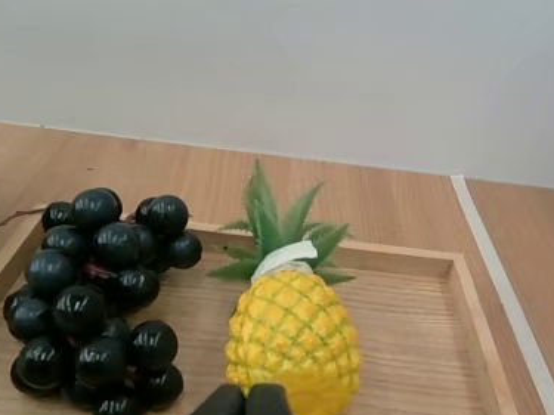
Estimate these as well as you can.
Input: Which one's nearer, the spot at pixel (352, 309) or the spot at pixel (473, 392)?
Output: spot at pixel (473, 392)
Input: The spot at pixel (526, 293) and the spot at pixel (132, 22): which one is nearer to the camera?
Output: spot at pixel (526, 293)
Input: Please give distance of the spot at pixel (473, 392) from the spot at pixel (420, 398). Report lengths in mm. Number only.
Output: 29
Input: the depth at the spot at pixel (420, 398)? Report lengths in mm. Number only.
Output: 268
Input: Depth reading at the spot at pixel (241, 42)? Report lengths in mm. Number only.
Output: 449
